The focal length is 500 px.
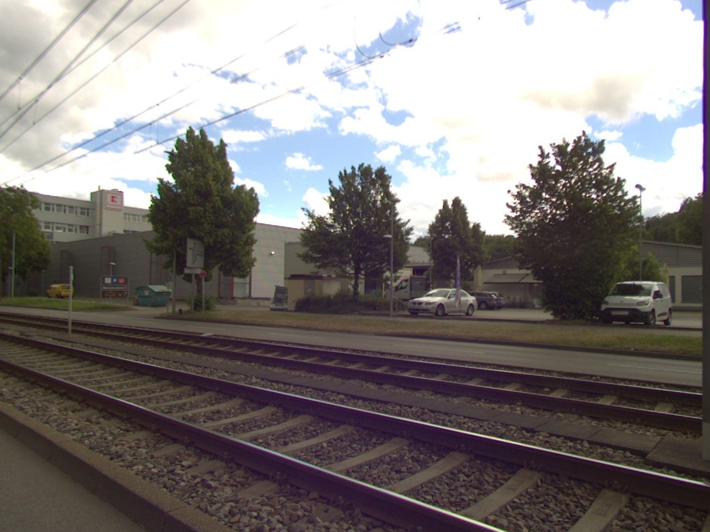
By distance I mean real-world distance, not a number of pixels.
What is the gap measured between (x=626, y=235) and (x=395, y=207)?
12.7 m

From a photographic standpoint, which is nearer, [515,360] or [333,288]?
[515,360]

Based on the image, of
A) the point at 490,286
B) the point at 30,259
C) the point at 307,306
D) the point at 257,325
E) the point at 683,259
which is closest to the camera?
the point at 257,325

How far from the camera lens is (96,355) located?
9.92 metres

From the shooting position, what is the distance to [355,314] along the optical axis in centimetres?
2777

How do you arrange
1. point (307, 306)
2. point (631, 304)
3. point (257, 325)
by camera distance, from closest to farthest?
point (631, 304)
point (257, 325)
point (307, 306)

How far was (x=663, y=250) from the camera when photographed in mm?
42452

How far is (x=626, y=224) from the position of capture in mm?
19962

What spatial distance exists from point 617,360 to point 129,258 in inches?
2843

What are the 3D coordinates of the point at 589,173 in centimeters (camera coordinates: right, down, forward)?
(996, -381, 2095)

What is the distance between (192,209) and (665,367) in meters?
26.3

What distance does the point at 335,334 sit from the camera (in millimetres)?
19635

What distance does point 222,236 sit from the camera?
1232 inches

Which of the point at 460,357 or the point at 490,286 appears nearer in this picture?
the point at 460,357

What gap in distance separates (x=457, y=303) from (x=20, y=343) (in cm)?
1746

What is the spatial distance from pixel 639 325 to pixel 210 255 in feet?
83.1

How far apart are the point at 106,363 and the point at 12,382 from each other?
6.63ft

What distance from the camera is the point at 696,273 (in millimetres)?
40761

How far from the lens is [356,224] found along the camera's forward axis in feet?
93.0

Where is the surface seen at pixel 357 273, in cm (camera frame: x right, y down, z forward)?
(20, 55, 3766)

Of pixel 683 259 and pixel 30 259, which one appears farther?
pixel 30 259

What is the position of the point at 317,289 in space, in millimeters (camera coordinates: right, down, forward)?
(-2561, 1611, 34193)

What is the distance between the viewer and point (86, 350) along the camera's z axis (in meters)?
11.5
